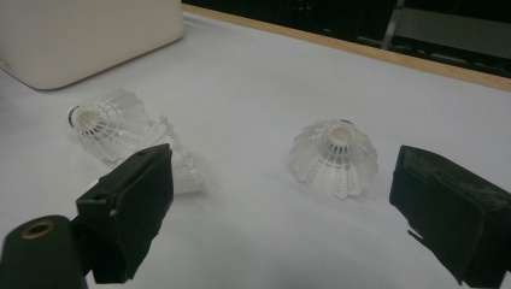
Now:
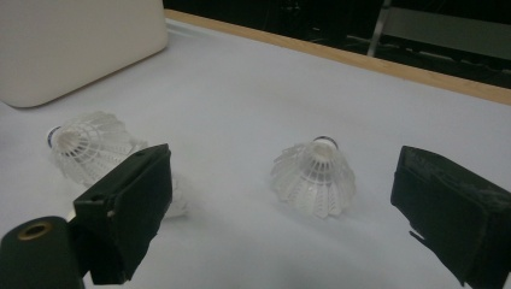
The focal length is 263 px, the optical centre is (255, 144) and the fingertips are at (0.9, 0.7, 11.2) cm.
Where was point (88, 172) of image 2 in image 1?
[107, 150]
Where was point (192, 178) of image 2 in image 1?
[209, 158]
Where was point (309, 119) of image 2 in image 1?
[326, 105]
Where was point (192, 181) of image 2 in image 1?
[209, 160]
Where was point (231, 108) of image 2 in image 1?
[247, 94]
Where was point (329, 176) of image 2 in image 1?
[348, 159]
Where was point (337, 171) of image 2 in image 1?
[356, 153]
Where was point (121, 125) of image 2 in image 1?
[140, 105]
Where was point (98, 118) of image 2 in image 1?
[118, 96]
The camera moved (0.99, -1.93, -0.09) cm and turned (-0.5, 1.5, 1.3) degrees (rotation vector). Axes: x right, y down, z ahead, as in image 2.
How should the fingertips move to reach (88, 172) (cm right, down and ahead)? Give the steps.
Match in image 1: (107, 150)
Lens distortion: small
With the camera's turn undone = (107, 150) rotated by (0.5, -1.5, -1.3) degrees = (98, 151)
Parallax in y = 151 − 172 = -21 px
Pixels from centre = 151 − 144 = 7 px
Depth = (focal length × move down − pixels from centre × move ahead) / parallax = (263 × (-1.93) − 7 × (-0.09)) / (-21) = (-507.59 − (-0.63)) / (-21) = -506.96 / (-21) = 24.1 cm
Right of the camera ≈ -15.4 cm
Down from the camera ≈ 2.7 cm
Offset = (right, down, depth) − fingertips = (-15.4, 2.7, 24.1) − (0.9, 0.7, 11.2) = (-16.3, 2.0, 12.9) cm
Would the fingertips close on that exact spot? no
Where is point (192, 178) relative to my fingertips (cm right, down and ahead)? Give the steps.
Match in image 1: (209, 158)
Lens distortion: small
With the camera's turn undone = (209, 158) rotated by (0.5, -1.5, -1.3) degrees = (202, 157)
Parallax in y = 157 − 178 = -21 px
Pixels from centre = 157 − 144 = 13 px
Depth = (focal length × move down − pixels from centre × move ahead) / parallax = (263 × (-1.93) − 13 × (-0.09)) / (-21) = (-507.59 − (-1.17)) / (-21) = -506.42 / (-21) = 24.1 cm
Right of the camera = (x − centre x) × depth / focal length = (192 − 255) × 24.1 / 263 = -5.8 cm
Down from the camera = (y − centre y) × depth / focal length = (178 − 144) × 24.1 / 263 = 3.1 cm
Offset = (right, down, depth) − fingertips = (-5.8, 3.1, 24.1) − (0.9, 0.7, 11.2) = (-6.7, 2.4, 12.9) cm
Would the fingertips close on that exact spot? no
